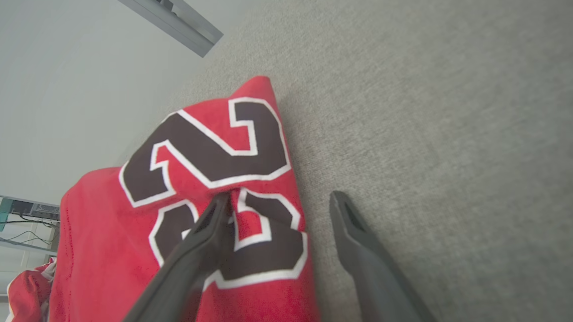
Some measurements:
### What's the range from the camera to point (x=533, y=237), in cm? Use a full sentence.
Point (x=533, y=237) appears at a camera distance of 6.3 centimetres.

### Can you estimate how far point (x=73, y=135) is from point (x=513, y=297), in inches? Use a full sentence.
Point (x=513, y=297) and point (x=73, y=135) are 35.9 inches apart.

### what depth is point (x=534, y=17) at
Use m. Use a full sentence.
The camera is separated from point (x=534, y=17) by 0.078 metres.

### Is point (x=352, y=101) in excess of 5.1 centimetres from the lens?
Yes

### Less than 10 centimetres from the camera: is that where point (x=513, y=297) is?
Yes

